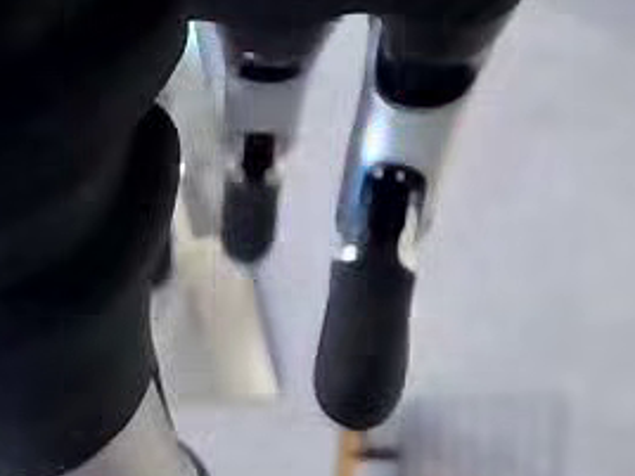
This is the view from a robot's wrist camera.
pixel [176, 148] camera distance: 77 mm
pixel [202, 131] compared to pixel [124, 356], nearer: Pixel [124, 356]
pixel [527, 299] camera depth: 551 mm
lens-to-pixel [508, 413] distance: 603 mm
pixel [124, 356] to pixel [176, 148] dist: 24 mm
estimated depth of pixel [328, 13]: 93 mm
